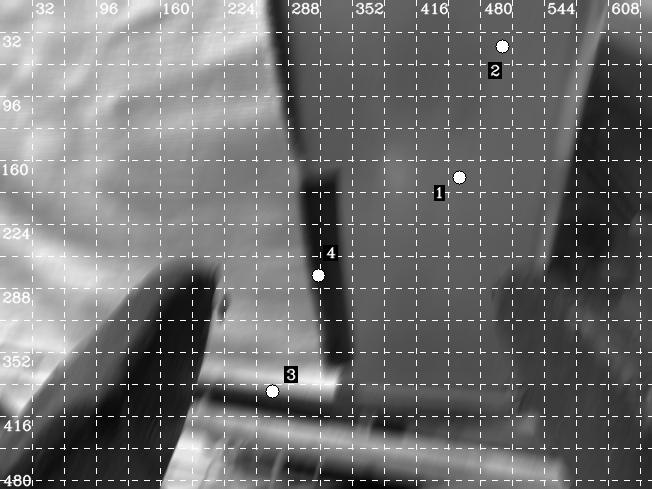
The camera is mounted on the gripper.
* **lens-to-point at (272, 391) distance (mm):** 283
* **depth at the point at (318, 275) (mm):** 216
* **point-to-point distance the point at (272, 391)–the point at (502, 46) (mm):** 242
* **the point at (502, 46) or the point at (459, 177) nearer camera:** point at (502, 46)
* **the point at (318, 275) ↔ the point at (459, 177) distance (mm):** 85
